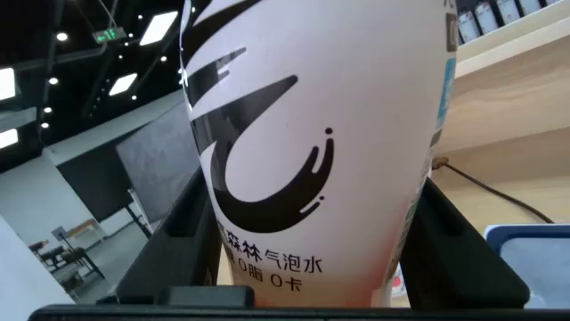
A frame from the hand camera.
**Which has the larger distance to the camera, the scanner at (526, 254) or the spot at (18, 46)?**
spot at (18, 46)

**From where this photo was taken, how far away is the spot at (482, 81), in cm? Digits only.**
47.9

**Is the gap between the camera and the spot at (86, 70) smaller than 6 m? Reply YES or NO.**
YES.

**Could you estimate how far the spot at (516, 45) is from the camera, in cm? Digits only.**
34.7

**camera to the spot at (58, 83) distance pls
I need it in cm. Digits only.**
371.3

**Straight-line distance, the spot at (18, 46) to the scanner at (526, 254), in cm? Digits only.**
420.7

